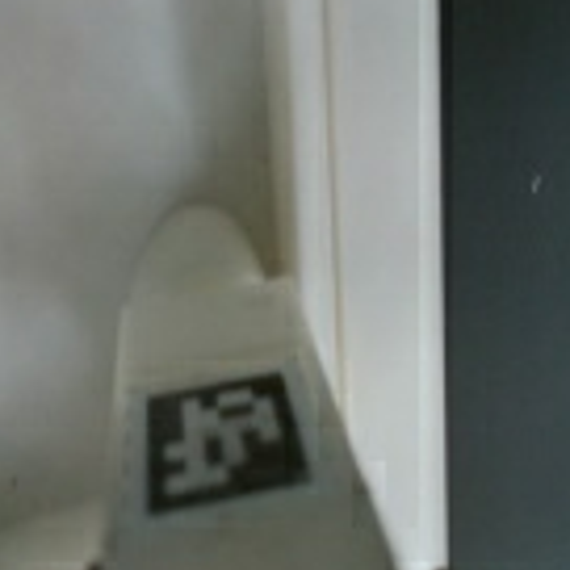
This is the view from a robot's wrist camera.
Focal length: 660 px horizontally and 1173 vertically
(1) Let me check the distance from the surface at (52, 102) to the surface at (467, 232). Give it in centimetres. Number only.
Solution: 9.9
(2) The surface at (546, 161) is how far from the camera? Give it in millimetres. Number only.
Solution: 168
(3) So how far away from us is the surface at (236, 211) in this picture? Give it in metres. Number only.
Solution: 0.150
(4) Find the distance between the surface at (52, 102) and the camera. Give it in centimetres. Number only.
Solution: 13.7
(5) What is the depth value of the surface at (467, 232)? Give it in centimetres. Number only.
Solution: 16.6
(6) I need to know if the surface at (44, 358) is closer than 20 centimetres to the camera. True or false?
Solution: True
